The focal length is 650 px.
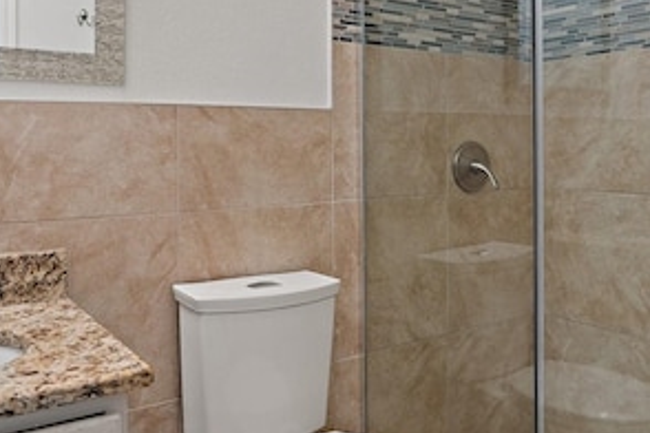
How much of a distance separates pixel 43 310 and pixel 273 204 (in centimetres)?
65

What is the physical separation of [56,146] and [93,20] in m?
0.31

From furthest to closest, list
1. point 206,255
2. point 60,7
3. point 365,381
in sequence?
point 365,381 > point 206,255 > point 60,7

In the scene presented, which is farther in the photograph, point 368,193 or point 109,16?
point 368,193

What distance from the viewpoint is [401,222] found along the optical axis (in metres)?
1.96

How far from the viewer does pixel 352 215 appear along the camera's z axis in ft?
6.53

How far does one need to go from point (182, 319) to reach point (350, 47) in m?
0.92

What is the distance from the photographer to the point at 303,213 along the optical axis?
6.17ft

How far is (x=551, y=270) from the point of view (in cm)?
168

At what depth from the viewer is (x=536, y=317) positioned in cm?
169

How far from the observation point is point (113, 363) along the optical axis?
3.48 feet

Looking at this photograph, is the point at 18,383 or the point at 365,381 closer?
the point at 18,383

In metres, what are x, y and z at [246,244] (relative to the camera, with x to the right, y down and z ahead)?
(-0.21, 0.07, 1.78)

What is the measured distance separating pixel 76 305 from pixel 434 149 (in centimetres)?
104

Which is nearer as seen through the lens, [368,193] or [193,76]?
[193,76]

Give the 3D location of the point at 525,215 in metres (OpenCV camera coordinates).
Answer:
(0.52, -0.01, 1.68)

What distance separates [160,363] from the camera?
5.50ft

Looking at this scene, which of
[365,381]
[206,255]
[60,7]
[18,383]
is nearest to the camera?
[18,383]

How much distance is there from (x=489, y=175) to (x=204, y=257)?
795 millimetres

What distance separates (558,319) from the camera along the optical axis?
170cm

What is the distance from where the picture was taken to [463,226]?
1849 mm

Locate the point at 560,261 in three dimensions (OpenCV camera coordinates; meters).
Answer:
(0.61, 0.11, 1.69)

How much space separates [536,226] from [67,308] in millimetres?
1124
